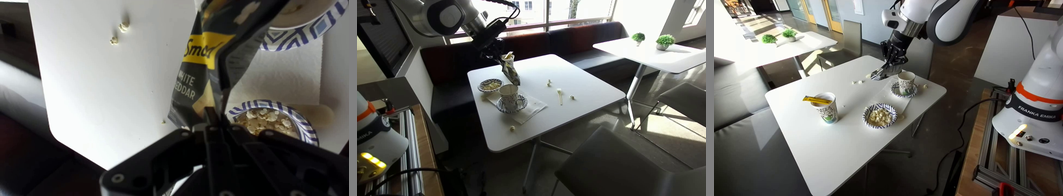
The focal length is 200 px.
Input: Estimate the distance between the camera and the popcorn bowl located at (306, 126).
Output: Estimated at 28.9 centimetres.
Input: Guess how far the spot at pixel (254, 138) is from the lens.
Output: The camera is 12.2 centimetres from the spot at pixel (254, 138).
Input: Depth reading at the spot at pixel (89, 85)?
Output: Close to 54.1 centimetres.
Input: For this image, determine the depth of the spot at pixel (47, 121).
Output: Maybe 118.4 centimetres.
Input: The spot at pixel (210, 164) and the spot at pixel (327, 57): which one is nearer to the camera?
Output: The spot at pixel (210, 164) is closest.
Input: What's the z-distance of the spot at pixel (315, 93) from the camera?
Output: The camera is 29.5 centimetres from the spot at pixel (315, 93).
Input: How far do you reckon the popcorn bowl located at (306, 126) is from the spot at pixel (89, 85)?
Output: About 49.9 centimetres apart.
